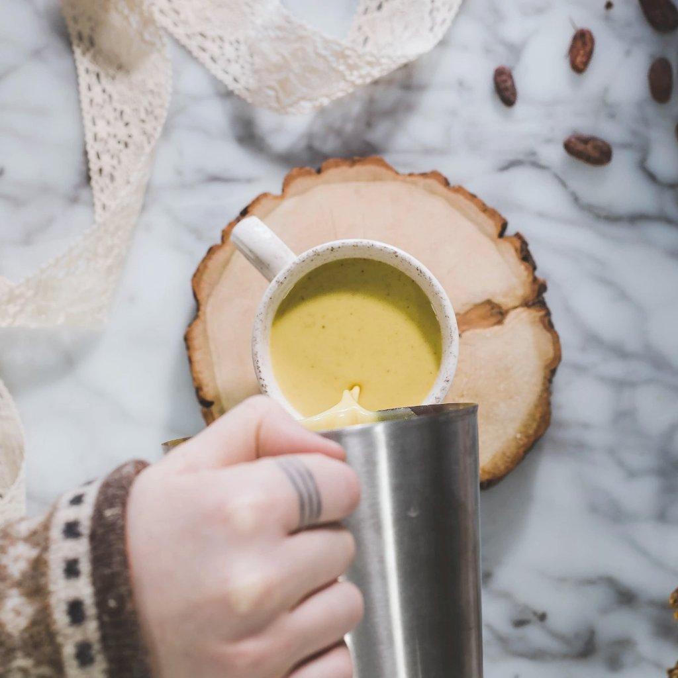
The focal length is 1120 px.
[request] checking depth order, the mug handle or the spot at (88, 140) nearer the camera?
[reply] The mug handle is nearer.
[request] checking depth order, the speckled ceramic mug or the spot at (30, 151) nearer the camera?
[reply] The speckled ceramic mug is nearer.
[request] Let me know the depth of the cacao bean at (588, 149). No need to be exact.
[reply] Approximately 56 cm.
[request] How far apart, point to point, are the spot at (519, 519) and the speckled ceramic mug at (308, 261)? No need to be exact.
[reply] Approximately 17 cm.
[request] What's the 3D distance the wood slice coaster at (427, 236) to the cacao bean at (588, 149)? No need to be exact.
[reply] Roughly 10 cm in a straight line.
[request] how far away is the wood slice coaster from the camera in this shot
No need to be exact.
[reply] I'd estimate 53 cm.
